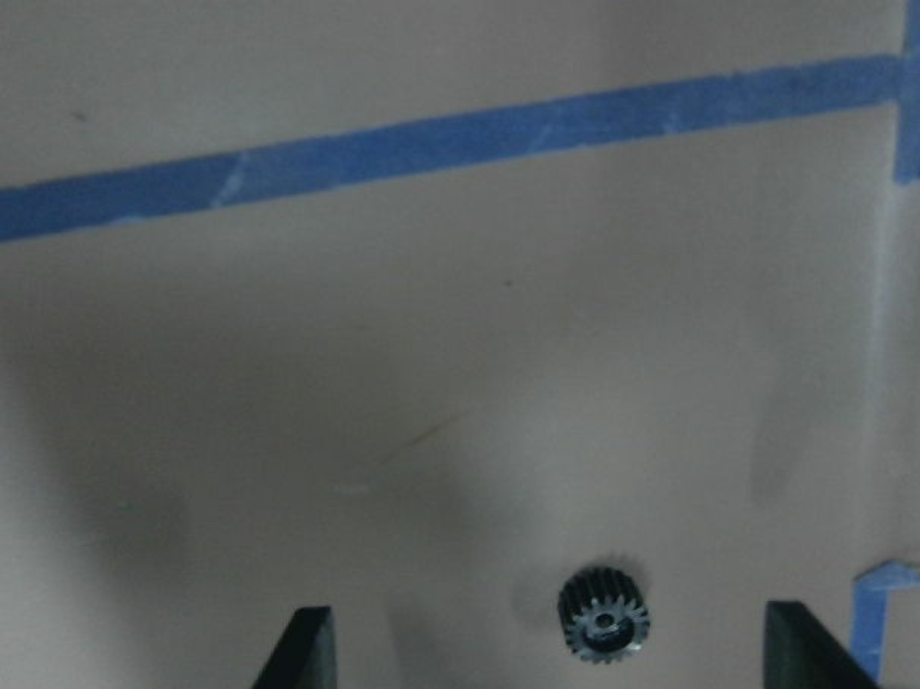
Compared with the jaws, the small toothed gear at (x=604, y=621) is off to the right.
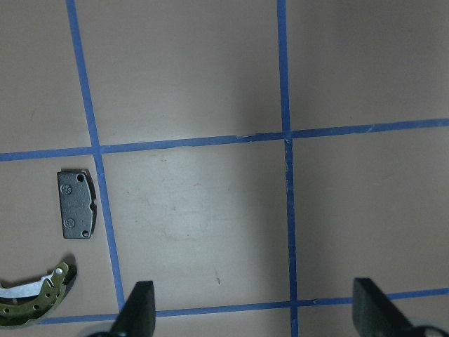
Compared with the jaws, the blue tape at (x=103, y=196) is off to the left.
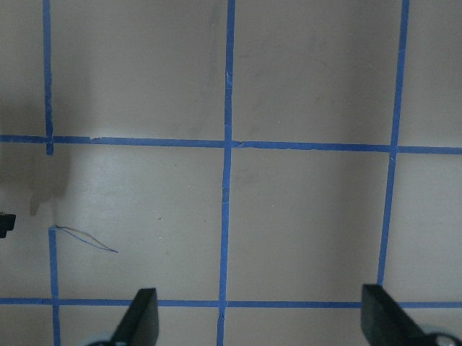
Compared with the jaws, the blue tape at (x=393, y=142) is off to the right.
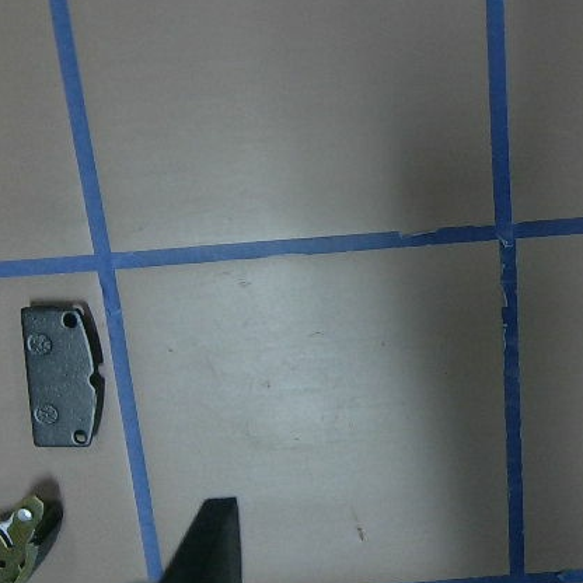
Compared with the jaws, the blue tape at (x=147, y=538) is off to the left.
